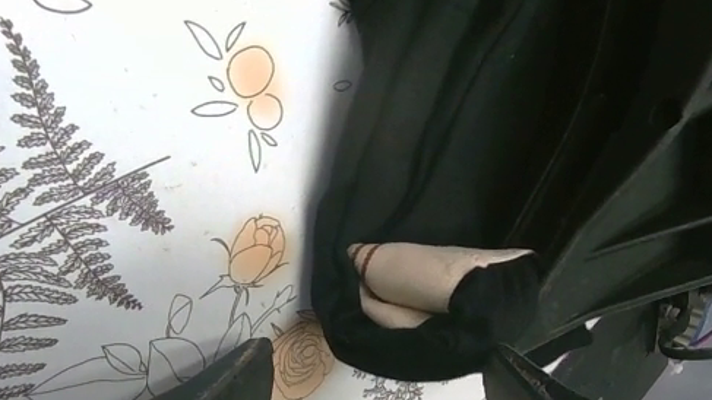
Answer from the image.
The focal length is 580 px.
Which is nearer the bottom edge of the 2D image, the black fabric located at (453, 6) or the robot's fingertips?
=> the robot's fingertips
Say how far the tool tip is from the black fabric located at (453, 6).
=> 10 centimetres
